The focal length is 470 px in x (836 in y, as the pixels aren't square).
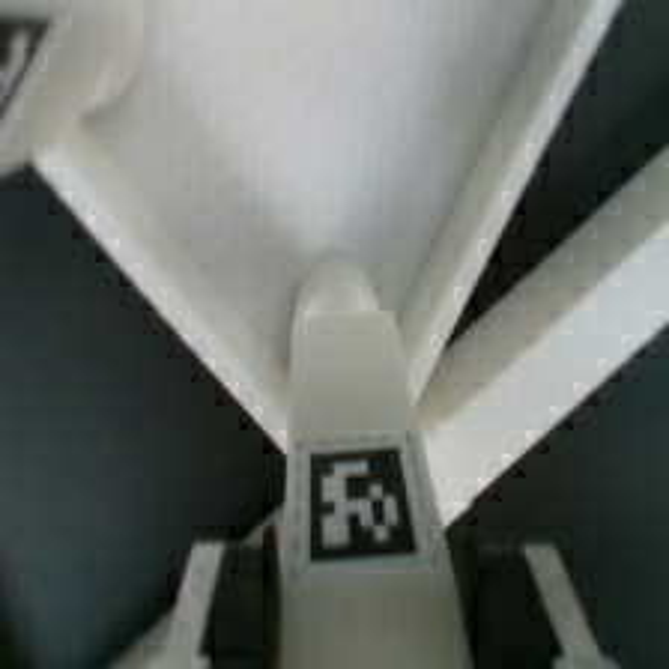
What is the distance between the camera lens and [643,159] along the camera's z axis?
182mm

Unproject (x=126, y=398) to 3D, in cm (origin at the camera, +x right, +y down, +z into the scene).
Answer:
(-8.2, 1.5, 18.2)

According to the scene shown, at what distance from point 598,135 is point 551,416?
0.065m

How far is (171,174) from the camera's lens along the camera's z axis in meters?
0.167

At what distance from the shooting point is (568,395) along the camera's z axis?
165mm

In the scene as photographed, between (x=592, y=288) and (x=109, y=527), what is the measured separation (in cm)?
18.8

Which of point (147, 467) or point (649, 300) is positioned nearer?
point (649, 300)

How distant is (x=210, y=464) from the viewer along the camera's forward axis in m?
0.189

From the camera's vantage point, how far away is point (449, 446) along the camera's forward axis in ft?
0.542

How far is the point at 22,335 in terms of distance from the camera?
0.174 m

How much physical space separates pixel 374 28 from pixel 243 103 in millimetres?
48

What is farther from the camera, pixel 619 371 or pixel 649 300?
pixel 619 371

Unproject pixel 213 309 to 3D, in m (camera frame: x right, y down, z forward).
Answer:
(-0.044, -0.004, 0.165)

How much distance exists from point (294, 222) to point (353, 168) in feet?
0.081

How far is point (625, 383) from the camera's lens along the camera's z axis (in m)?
0.200

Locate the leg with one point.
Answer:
(359, 449)

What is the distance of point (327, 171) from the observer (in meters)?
0.171
